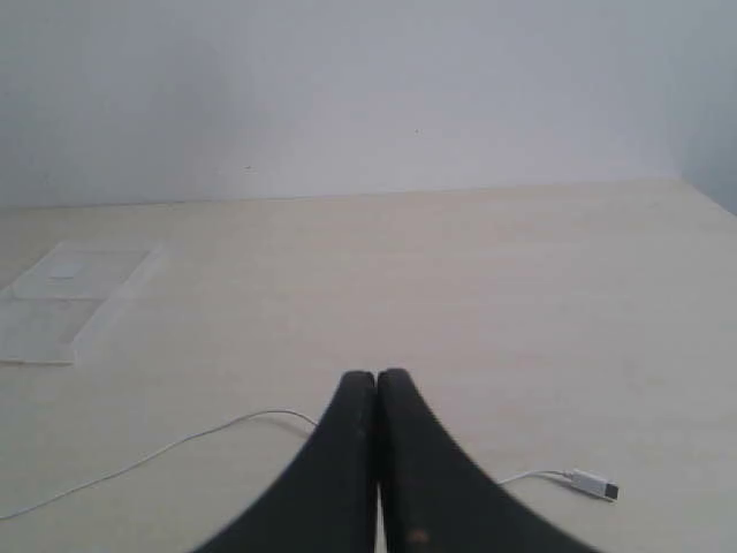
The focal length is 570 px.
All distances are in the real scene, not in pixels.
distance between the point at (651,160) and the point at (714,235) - 6 inches
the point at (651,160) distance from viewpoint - 28 inches
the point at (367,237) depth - 25 inches
